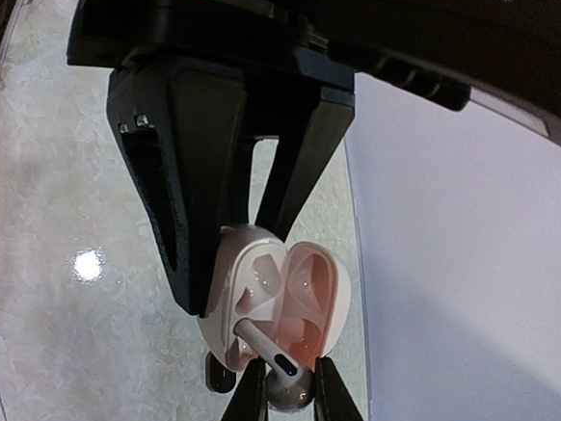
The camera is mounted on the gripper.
The spot at (396, 105) or the spot at (464, 161), farther from camera?
The spot at (396, 105).

Assess if the spot at (552, 213) is at a larger distance from the camera than the spot at (360, 254).
No.

Please identify which of the spot at (387, 343) and the spot at (310, 171) is nearest the camera.
The spot at (310, 171).

Can you tell if the spot at (414, 281) is more than 0.85 meters away from the camera?
No.

